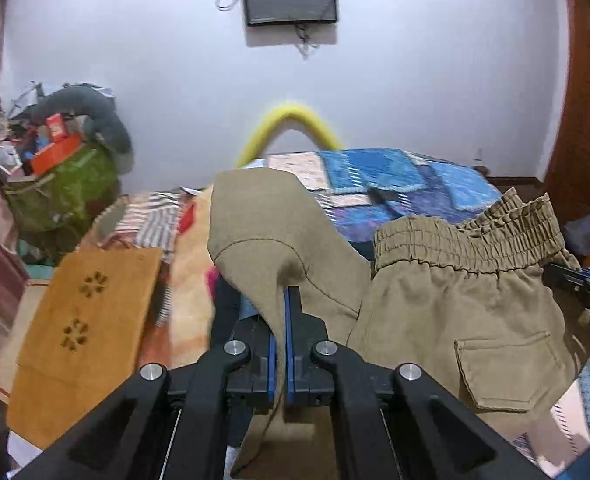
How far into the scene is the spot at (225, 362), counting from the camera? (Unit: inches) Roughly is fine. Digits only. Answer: 3
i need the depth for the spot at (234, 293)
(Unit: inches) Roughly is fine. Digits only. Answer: 15
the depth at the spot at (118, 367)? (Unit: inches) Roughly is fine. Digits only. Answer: 14
